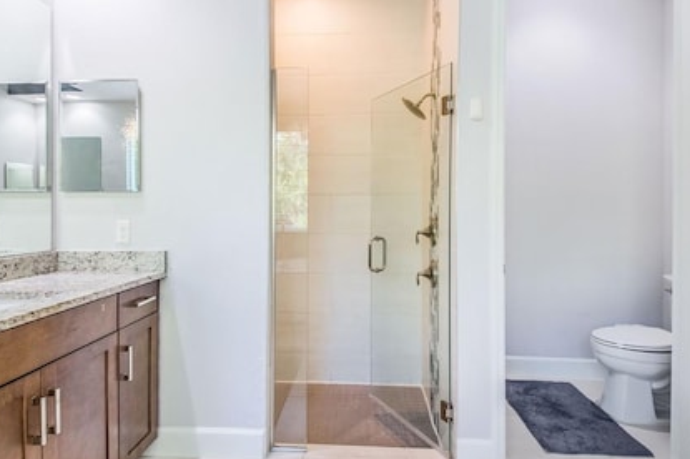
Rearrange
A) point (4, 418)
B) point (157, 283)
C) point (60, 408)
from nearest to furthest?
point (4, 418), point (60, 408), point (157, 283)

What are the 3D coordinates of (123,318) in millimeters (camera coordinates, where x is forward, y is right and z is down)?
(2006, -917, 367)

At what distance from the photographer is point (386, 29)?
3.38 meters

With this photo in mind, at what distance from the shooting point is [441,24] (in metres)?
2.78

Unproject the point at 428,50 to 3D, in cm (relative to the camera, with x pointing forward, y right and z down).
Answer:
(318, 50, -111)

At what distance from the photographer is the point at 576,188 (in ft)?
12.0

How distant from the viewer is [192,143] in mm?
2364

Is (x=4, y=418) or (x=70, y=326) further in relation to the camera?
(x=70, y=326)

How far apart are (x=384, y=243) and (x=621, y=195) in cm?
171

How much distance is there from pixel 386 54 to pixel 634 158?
1838 mm

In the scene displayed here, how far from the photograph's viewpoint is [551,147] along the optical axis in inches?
144

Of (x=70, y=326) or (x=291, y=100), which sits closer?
(x=70, y=326)

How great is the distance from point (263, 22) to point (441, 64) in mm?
969

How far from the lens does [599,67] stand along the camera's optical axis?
3.62m

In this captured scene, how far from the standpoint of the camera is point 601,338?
3073 mm

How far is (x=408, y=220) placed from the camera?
3115mm

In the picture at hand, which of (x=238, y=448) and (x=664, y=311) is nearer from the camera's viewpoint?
(x=238, y=448)

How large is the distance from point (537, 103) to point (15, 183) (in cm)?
326

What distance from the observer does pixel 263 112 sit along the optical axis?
7.74 ft

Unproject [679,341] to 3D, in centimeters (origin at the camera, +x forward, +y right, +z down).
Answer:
(237, 145, 49)

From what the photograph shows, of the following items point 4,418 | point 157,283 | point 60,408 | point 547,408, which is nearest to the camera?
point 4,418

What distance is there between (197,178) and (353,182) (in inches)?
50.4

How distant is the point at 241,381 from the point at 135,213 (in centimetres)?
96
